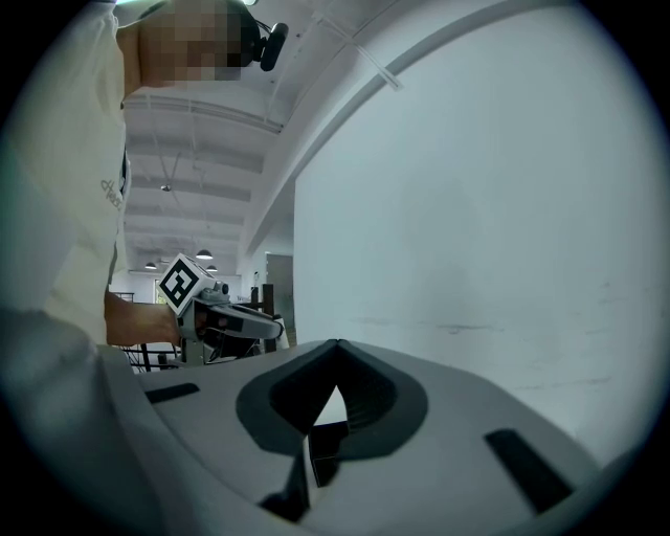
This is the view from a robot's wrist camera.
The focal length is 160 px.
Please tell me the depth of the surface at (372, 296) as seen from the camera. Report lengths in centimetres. 54.9 centimetres.
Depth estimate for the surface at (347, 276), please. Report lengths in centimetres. 65.8 centimetres.
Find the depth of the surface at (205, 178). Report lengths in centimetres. 259.7 centimetres.
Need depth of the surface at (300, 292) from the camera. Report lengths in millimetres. 1008 millimetres.
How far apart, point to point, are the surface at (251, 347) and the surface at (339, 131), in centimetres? 105.6 centimetres.
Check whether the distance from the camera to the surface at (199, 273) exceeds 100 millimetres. Yes.
